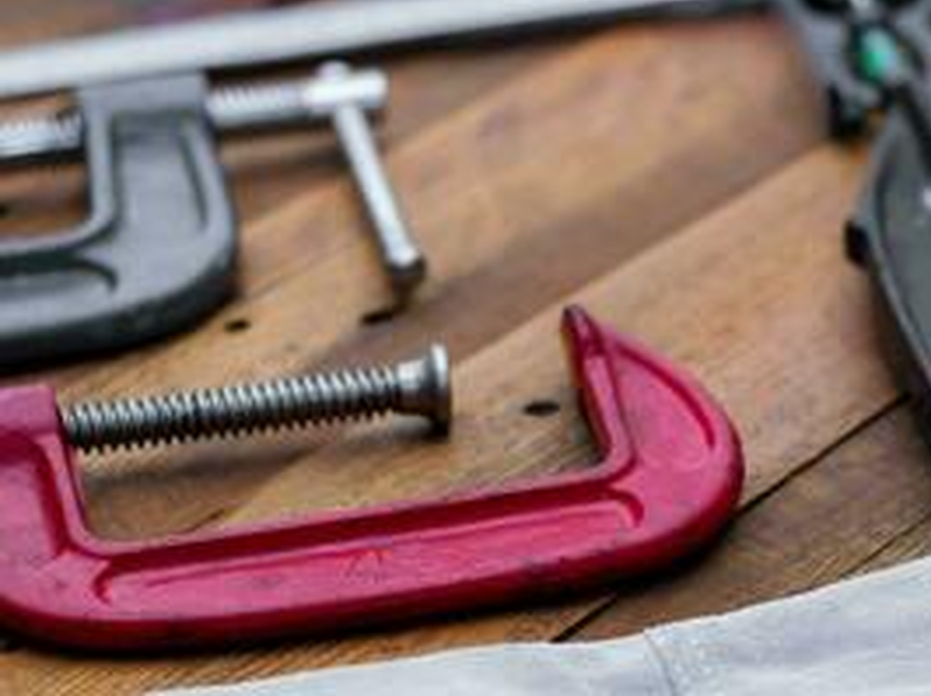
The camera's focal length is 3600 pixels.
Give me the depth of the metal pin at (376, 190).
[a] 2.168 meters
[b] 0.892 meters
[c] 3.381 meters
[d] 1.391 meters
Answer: b
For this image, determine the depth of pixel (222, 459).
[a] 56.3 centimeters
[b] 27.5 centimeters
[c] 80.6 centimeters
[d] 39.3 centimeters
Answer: c
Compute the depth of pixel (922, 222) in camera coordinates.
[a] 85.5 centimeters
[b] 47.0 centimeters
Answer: a
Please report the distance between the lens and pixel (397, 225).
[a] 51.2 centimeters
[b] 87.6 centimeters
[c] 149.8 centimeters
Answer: b
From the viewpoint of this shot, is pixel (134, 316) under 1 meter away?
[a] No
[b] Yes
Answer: b
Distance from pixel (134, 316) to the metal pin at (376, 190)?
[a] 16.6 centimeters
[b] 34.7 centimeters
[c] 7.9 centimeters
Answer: c
